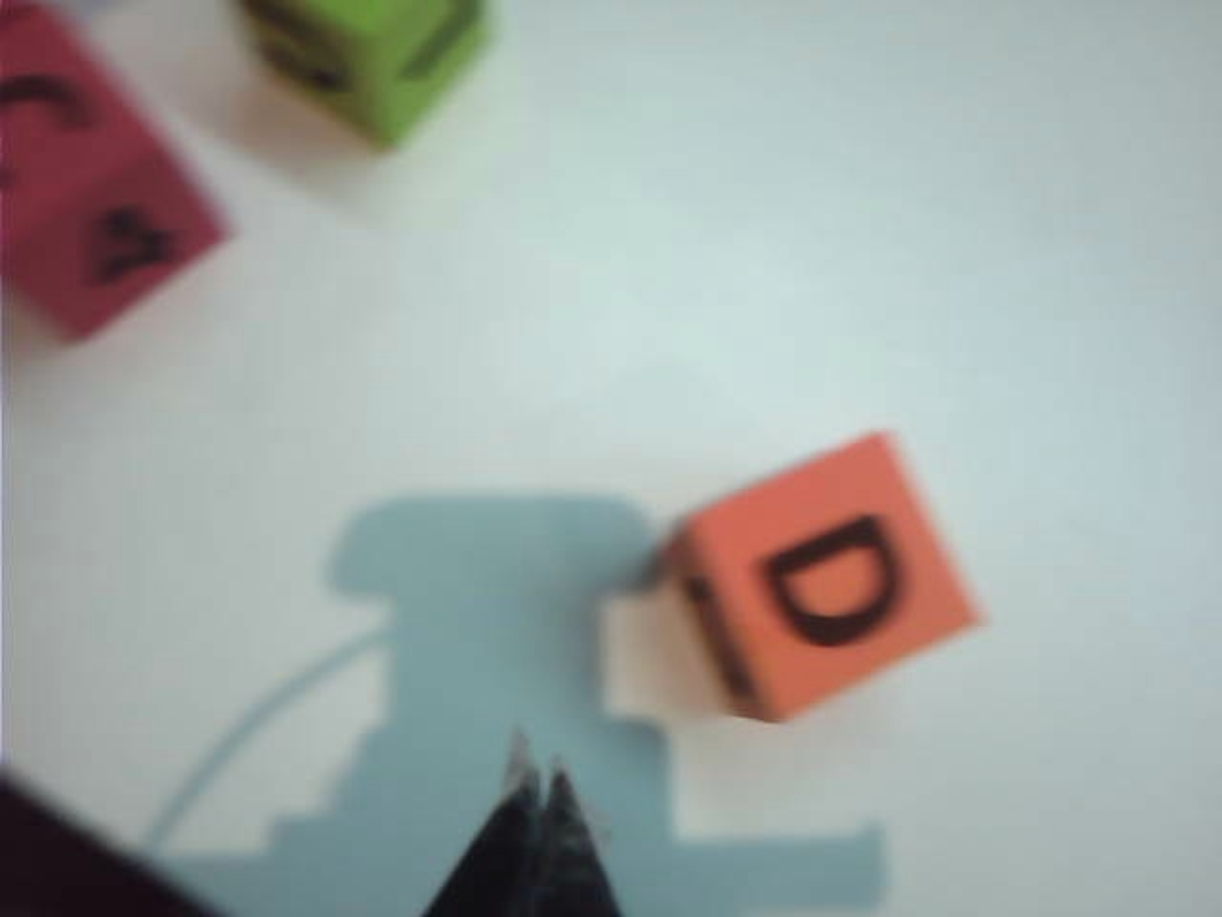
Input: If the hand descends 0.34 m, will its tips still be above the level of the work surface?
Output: no
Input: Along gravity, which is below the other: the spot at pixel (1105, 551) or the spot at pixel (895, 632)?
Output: The spot at pixel (1105, 551) is lower.
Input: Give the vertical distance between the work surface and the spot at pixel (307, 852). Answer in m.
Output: It's 0.000 m up.
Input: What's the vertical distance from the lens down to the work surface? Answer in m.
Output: The camera is at 0.240 m.
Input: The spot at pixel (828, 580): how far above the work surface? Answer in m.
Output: It's 0.050 m up.
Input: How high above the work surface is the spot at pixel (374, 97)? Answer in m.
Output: Its height is 0.025 m.
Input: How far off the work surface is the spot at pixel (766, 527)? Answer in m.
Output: Its height is 0.050 m.
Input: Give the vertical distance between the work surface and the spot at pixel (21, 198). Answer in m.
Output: Its height is 0.049 m.
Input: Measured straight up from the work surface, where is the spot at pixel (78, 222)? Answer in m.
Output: It's 0.042 m up.
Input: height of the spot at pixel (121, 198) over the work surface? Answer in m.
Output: It's 0.041 m up.
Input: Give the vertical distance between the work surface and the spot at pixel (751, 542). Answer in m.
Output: Its height is 0.050 m.
